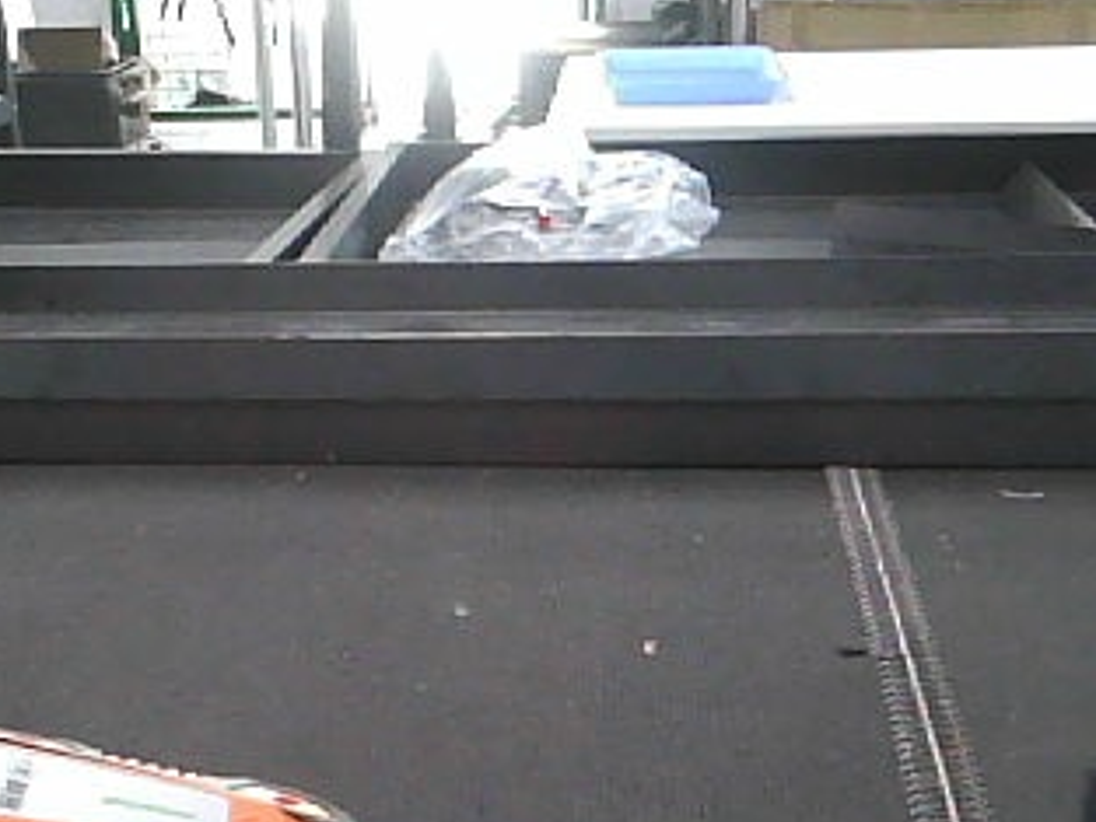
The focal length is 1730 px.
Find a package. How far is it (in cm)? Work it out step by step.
Position in the image: (526, 197)
Edge pixels: (428, 195), (709, 195)
Apparent span = 709 - 428 = 281 px
Physical span ≈ 28.1 cm
Distance from the camera = focal length × physical span / apparent span = 1730 × 28.1 / 281 = 173.0 cm
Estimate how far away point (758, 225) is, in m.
1.842
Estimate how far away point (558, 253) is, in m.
1.593
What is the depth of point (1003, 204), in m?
1.916
